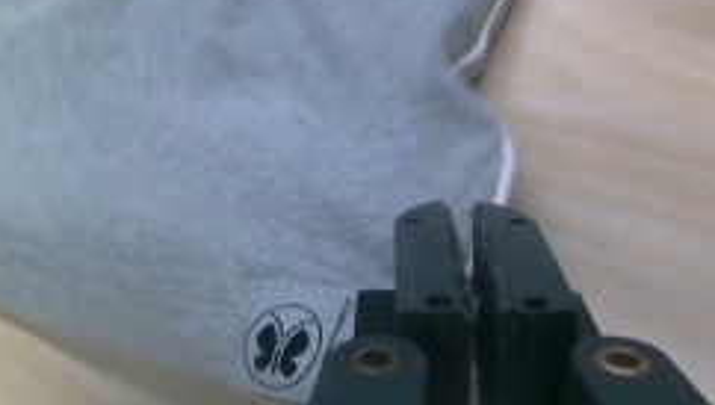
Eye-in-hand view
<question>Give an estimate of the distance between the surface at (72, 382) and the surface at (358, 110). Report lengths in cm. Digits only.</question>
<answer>10.0</answer>
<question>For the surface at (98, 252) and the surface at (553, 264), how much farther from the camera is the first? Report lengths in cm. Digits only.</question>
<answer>9.1</answer>
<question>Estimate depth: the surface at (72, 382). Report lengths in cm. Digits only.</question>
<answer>15.9</answer>
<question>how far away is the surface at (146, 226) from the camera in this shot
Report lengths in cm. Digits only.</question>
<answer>17.8</answer>
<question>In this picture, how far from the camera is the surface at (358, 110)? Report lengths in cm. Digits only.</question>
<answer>18.1</answer>
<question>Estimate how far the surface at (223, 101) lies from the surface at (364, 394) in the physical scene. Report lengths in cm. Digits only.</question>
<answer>14.4</answer>
